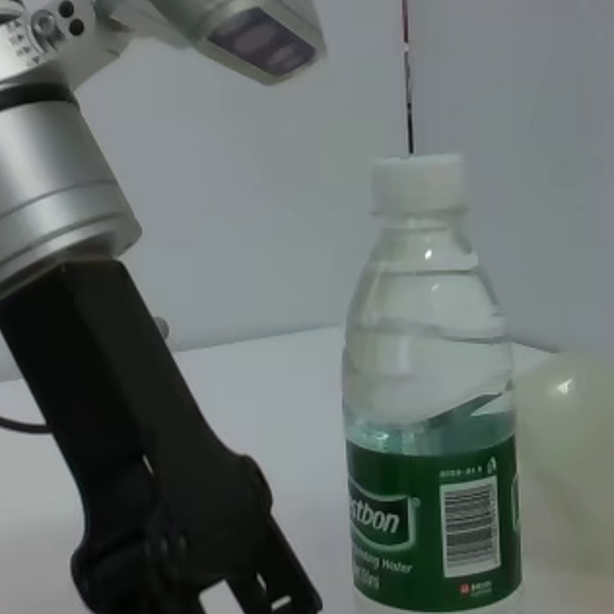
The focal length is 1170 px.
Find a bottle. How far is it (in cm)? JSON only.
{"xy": [430, 407], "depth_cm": 38.6}
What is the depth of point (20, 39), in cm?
35.2
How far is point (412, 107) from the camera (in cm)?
100.8
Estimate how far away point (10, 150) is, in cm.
34.1
